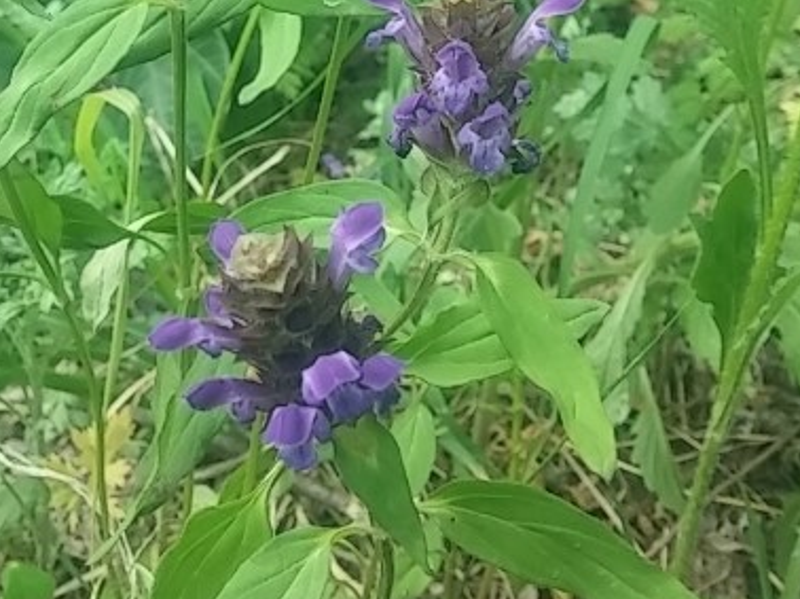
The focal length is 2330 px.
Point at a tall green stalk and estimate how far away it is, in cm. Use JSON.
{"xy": [180, 53], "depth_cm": 40.4}
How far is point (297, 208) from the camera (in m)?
0.390
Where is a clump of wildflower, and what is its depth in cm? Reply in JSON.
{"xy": [291, 333], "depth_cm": 35.4}
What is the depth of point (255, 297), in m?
0.347
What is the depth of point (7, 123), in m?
0.383
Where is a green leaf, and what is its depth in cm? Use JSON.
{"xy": [568, 555], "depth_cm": 37.8}
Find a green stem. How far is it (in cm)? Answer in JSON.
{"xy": [41, 263], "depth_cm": 42.2}
